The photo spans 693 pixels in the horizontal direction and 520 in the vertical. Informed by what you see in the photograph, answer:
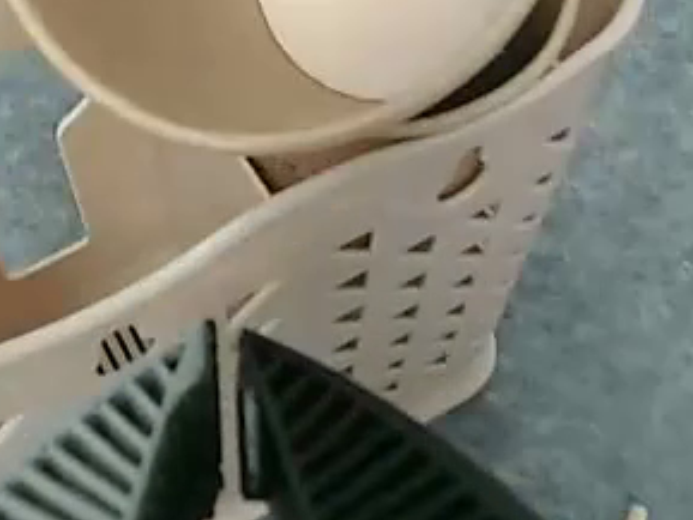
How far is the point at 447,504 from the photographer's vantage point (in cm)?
9.8

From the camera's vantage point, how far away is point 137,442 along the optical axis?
4.16 inches

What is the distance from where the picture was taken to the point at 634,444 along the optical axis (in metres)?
0.298

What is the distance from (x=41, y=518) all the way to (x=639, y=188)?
266mm

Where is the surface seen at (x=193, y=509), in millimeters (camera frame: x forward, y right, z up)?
(113, -16, -25)

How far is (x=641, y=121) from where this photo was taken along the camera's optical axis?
340 mm

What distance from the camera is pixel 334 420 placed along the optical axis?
4.36 inches

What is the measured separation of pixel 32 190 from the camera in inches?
14.26

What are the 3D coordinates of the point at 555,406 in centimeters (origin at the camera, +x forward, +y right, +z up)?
(30.4, 5.8, -4.0)

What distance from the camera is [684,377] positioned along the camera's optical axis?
1.002 feet

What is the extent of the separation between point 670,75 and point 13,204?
0.721ft

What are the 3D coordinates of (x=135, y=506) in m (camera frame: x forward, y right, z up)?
(0.097, -0.019, -0.022)

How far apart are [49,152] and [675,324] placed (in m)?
0.211

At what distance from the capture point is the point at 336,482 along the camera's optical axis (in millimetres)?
102

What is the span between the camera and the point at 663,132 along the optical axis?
1.109 ft

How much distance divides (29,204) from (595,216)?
0.603 feet
